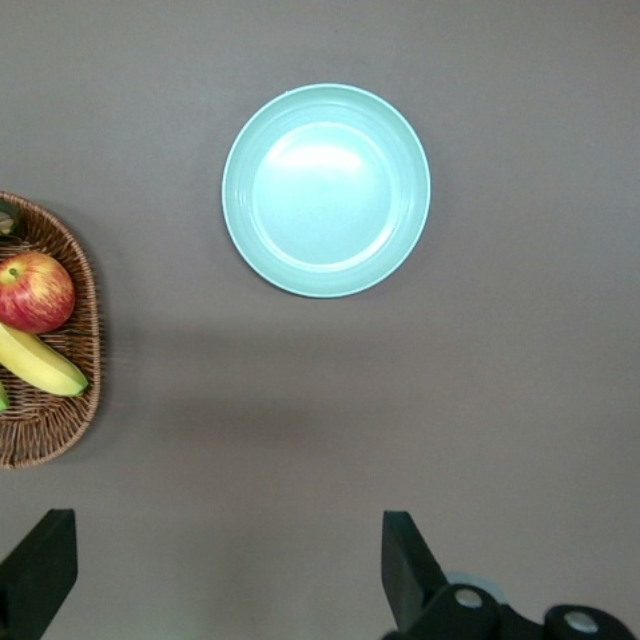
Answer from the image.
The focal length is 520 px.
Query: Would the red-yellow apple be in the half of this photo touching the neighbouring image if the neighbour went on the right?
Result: No.
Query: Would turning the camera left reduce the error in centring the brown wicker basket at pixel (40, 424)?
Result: Yes.
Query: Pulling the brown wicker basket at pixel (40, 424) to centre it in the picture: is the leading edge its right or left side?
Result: Right.
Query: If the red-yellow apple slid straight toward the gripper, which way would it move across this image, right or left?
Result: Right.
